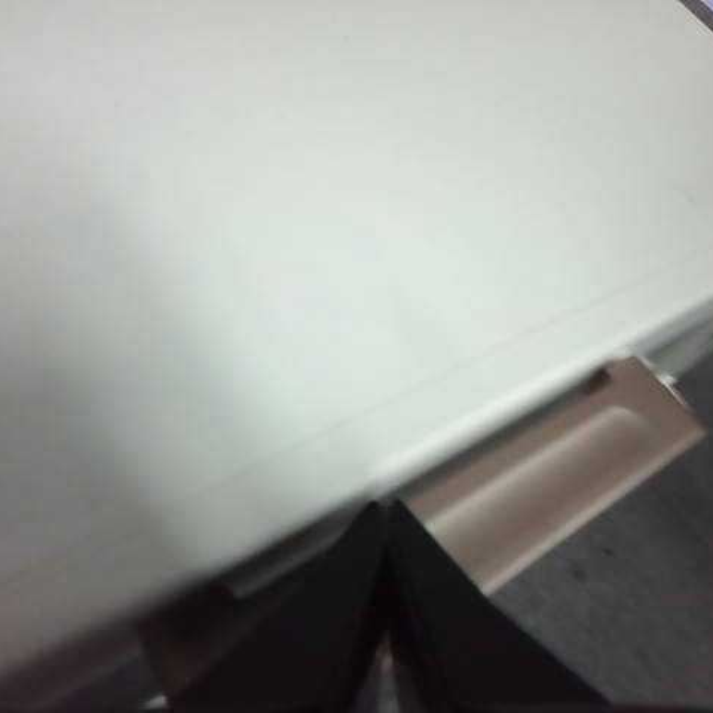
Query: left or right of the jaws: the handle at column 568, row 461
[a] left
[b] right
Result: [b]
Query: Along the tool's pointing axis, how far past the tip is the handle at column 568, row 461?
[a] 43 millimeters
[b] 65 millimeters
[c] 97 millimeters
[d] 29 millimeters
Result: [d]
